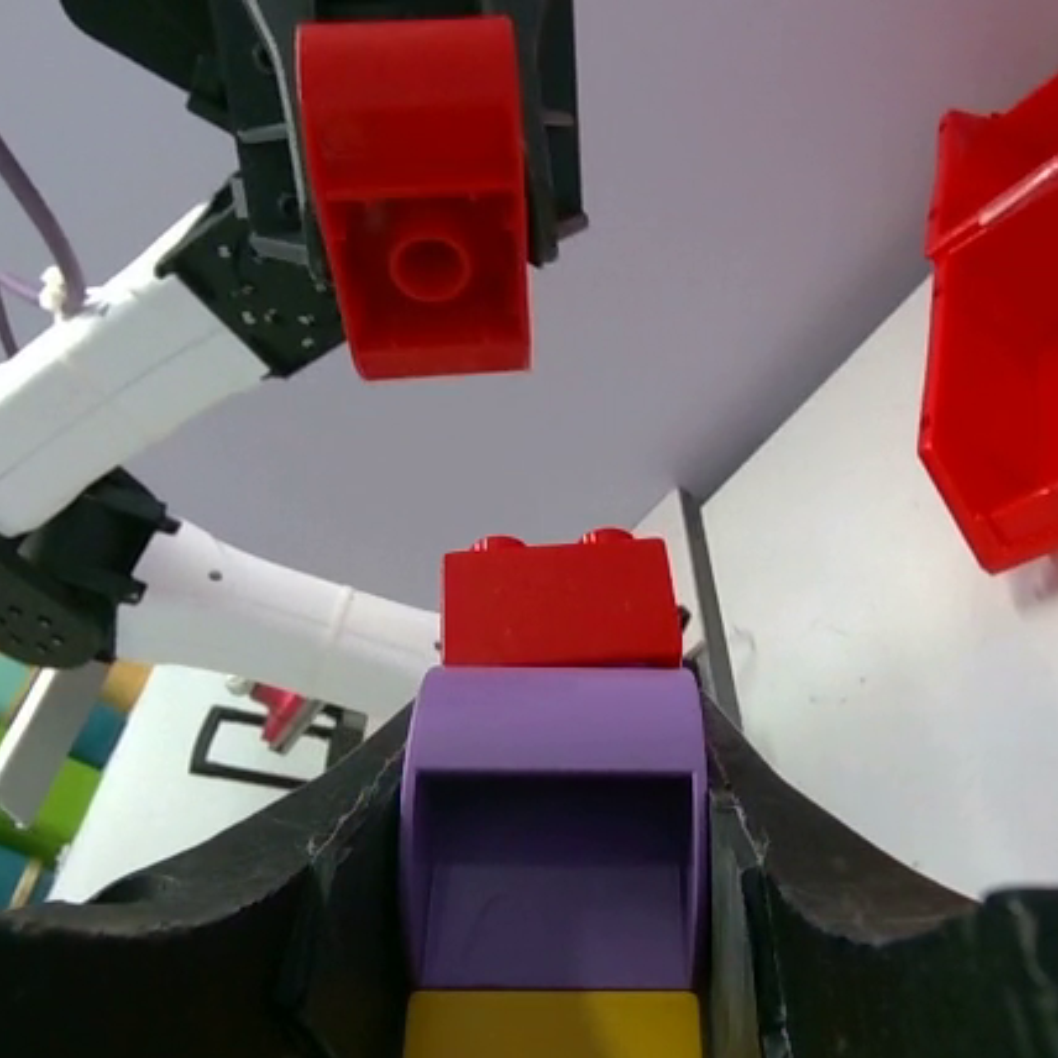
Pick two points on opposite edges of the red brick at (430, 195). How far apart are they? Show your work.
True span ~ 3.2 cm
Opposite edges: (315, 203), (524, 189)
Span in the image = sqrt((524 - 315)**2 + (203 - 189)**2) = 209 px
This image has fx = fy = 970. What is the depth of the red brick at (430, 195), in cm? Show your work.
Distance = focal length * true span / span in the image = 970 * 3.2 / 209 = 14.9 cm
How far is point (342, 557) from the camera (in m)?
0.853
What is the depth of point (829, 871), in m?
0.080
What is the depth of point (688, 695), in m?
0.112
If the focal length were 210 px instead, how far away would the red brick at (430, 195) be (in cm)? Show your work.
Distance = focal length * true span / span in the image = 210 * 3.2 / 209 = 3.2 cm
